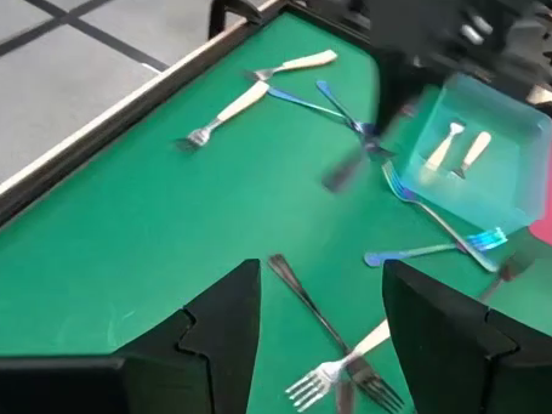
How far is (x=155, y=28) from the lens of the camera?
6.688 ft

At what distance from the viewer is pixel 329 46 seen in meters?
0.74

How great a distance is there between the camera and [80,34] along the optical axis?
6.243 ft

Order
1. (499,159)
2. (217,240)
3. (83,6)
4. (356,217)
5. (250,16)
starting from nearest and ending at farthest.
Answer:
(217,240) < (356,217) < (499,159) < (250,16) < (83,6)

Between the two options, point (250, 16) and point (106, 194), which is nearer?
point (106, 194)

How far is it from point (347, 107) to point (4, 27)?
1929 millimetres

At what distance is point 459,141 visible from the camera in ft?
2.12

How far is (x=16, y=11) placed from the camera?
1.91 m

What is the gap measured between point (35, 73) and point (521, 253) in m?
1.92

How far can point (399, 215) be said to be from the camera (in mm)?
537

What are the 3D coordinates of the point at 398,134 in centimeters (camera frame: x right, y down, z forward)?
(20.0, -11.9, 63.6)

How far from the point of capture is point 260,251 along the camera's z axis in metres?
0.47

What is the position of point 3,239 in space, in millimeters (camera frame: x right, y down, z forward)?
(-287, 34, 418)

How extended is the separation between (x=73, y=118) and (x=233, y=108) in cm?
128.6

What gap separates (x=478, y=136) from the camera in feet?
2.14

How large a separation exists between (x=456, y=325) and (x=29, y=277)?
0.44 meters

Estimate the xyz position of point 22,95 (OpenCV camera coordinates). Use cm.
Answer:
(-103.8, -45.7, 162.6)

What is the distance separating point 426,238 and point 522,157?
27.6 centimetres

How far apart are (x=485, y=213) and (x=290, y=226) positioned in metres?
0.27

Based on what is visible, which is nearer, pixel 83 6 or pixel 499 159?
pixel 499 159

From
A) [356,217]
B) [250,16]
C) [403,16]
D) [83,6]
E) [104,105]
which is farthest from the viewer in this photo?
[83,6]

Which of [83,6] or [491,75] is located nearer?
[491,75]

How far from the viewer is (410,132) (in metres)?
0.64
